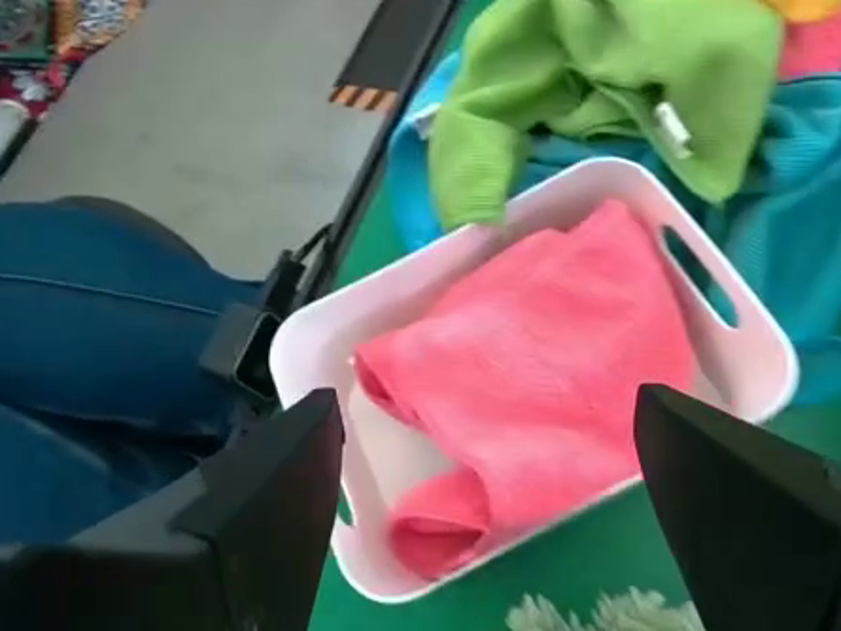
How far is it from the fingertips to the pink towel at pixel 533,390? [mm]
Measured at the fingertips, my distance to the pink towel at pixel 533,390 is 161 millimeters.
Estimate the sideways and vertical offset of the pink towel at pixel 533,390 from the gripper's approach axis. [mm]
The alignment correction needed for the pink towel at pixel 533,390 in the gripper's frame is 35 millimeters to the right and 66 millimeters down.
